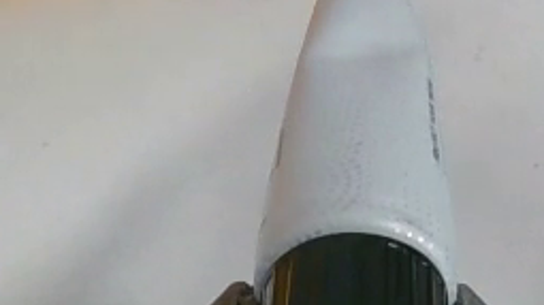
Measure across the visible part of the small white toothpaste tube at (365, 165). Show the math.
Actual size ≈ 2.8 cm
Opposite edges: (276, 163), (442, 167)
Size in the image = √((442 − 276)² + (167 − 163)²) = 166 px
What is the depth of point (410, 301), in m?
0.113
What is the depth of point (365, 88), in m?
0.149
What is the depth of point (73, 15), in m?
0.461
